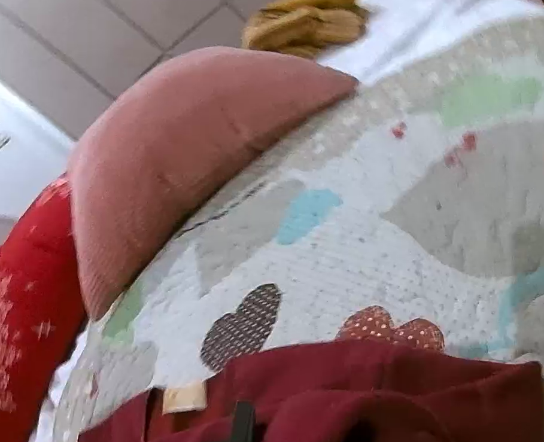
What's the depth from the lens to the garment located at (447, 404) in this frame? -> about 4.3in
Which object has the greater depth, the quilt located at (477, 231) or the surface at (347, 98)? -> the surface at (347, 98)
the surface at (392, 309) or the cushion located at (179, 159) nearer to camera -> the surface at (392, 309)
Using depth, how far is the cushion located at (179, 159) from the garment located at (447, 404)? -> about 14.1in
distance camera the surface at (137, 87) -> about 19.2in
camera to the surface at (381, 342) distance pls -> about 6.4in
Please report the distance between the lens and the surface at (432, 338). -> about 6.0in
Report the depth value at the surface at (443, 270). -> about 6.8in
